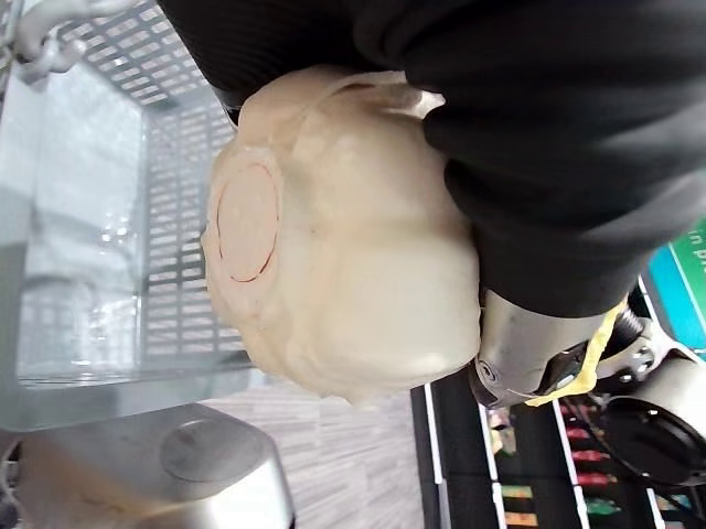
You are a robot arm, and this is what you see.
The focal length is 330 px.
Operator: Determine whether pixel (339, 123) is located at a distance greater than 14 centimeters from the camera.
Robot: No
Operator: Relative to pixel (67, 476), how far back does pixel (164, 290) sit? Answer in cm. Leave out the unit.
Robot: 22.1
Operator: I'd like the distance from the camera to pixel (148, 325). Answer in cm. Leave out the unit.
Robot: 37.5
Operator: camera to pixel (211, 233) distance pls
Answer in cm. Leave out the unit.
Robot: 8.9
